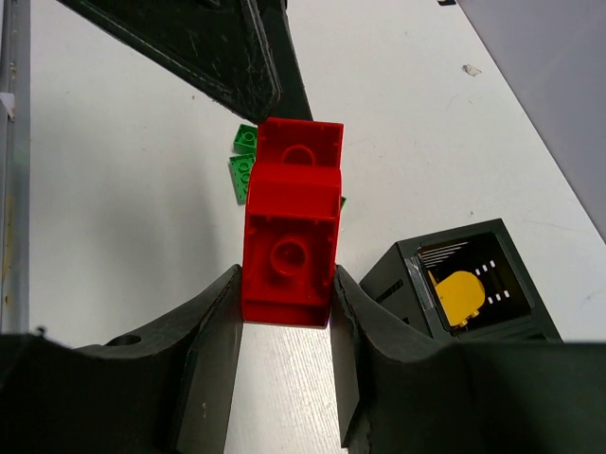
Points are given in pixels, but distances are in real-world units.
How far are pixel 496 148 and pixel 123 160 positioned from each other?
1.689 ft

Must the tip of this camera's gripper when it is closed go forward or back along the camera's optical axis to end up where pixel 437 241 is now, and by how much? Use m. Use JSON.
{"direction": "forward", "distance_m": 0.170}

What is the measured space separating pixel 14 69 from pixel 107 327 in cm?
39.3

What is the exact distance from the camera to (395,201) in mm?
482

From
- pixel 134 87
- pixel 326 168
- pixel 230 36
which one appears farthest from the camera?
pixel 134 87

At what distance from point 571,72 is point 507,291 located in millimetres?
369

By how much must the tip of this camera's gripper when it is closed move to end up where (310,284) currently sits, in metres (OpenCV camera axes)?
(0.009, 0.001, -0.021)

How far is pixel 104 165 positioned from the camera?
45.7cm

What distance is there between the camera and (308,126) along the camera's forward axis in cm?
14.0

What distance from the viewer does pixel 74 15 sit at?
554mm

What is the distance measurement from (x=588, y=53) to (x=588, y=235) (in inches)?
9.32

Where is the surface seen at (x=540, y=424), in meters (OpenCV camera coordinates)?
(0.019, 0.015, 0.030)

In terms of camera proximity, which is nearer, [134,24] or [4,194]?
[134,24]

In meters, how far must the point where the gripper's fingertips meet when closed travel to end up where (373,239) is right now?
0.322

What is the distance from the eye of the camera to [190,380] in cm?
7.3

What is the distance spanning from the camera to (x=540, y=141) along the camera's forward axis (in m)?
0.553

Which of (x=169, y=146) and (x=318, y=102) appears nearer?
(x=169, y=146)

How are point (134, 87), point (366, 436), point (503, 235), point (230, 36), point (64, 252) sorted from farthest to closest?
1. point (134, 87)
2. point (64, 252)
3. point (503, 235)
4. point (230, 36)
5. point (366, 436)

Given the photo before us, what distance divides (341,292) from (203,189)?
37.9 cm

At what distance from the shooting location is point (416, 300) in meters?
0.300

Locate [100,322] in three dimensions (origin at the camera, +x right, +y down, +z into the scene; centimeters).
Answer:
(-21.2, 9.4, 38.5)

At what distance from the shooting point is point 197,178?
465 mm

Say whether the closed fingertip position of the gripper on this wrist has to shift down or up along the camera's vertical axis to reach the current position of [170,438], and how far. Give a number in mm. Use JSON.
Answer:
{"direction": "down", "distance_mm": 23}

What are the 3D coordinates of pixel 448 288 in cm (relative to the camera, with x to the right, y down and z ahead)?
(13.6, 5.3, 34.6)

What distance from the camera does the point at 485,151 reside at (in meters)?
0.533

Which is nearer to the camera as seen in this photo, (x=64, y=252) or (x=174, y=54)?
(x=174, y=54)

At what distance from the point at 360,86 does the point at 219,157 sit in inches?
9.55
